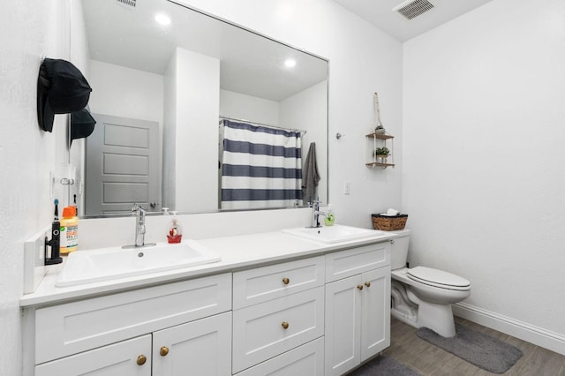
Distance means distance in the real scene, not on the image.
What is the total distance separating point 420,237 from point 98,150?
2844 mm

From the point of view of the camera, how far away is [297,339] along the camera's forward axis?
4.41 feet

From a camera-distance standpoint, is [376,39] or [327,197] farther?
[376,39]

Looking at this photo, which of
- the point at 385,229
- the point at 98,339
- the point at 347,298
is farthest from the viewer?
the point at 385,229

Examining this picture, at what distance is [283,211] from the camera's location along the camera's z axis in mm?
1989

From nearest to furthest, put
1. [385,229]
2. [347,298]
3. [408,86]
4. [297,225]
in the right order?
[347,298]
[297,225]
[385,229]
[408,86]

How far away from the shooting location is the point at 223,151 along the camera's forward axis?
1.74 m

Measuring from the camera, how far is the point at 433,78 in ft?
8.86

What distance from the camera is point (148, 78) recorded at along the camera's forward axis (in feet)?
4.79

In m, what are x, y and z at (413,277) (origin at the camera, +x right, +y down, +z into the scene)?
(1.10, 0.75, 2.22)

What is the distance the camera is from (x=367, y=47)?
8.54 feet

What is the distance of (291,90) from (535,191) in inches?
80.1

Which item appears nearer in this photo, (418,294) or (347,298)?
(347,298)

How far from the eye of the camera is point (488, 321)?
7.36 feet

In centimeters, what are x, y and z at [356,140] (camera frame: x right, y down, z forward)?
(69, -44, 248)

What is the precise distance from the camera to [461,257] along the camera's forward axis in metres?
2.45

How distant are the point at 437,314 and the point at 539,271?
81cm

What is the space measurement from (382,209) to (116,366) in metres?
2.45

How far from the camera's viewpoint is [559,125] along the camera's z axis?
6.41ft

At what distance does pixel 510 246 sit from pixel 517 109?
1.12 m

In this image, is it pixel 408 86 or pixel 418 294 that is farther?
pixel 408 86

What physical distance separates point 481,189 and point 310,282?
6.30 feet

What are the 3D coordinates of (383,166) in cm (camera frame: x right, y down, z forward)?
(100, -21, 262)
